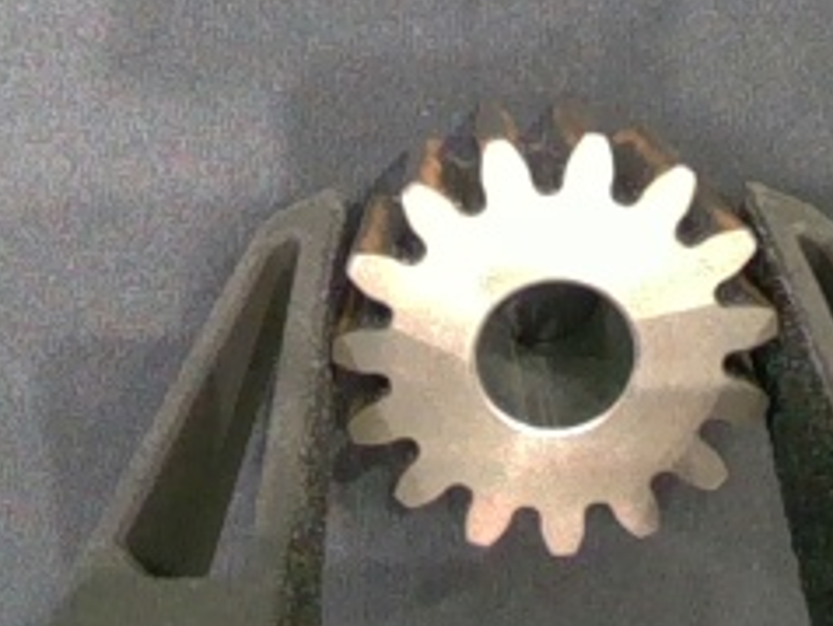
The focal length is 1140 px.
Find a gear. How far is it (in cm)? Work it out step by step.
Pixel: (561, 337)
Edge pixels: (532, 508), (585, 120)
Size in pixels = sqrt((585 - 532)^2 + (508 - 120)^2) = 392 px
Physical size: about 3.8 cm
Distance = focal length * physical size / size in pixels = 1140 * 3.8 / 392 = 11.1 cm
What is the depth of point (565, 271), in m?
0.105
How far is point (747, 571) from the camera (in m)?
0.140
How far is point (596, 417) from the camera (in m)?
0.109
